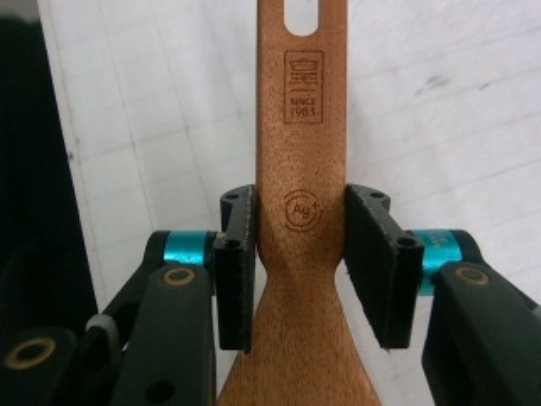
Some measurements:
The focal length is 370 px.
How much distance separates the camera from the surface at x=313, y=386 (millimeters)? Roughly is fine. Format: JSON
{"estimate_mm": 84}
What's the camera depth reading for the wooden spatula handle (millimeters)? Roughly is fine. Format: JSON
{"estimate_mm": 92}
